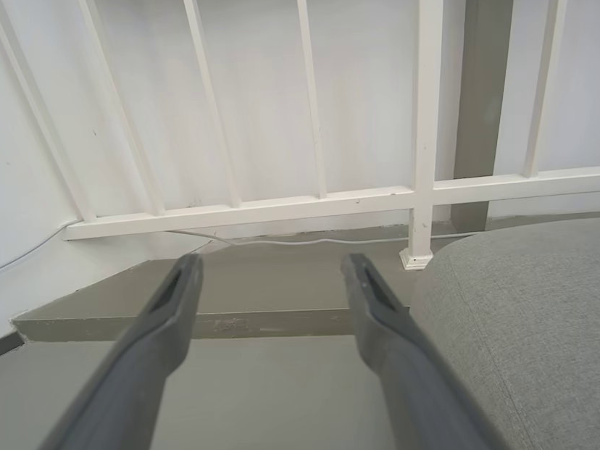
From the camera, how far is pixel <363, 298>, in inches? 3.6 inches.
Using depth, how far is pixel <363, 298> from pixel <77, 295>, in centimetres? 99.9 centimetres.
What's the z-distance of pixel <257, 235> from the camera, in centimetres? 105.9 centimetres.
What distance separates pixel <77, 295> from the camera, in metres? 0.870 metres.
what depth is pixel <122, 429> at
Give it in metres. 0.057 metres.
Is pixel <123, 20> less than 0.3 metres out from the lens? No.
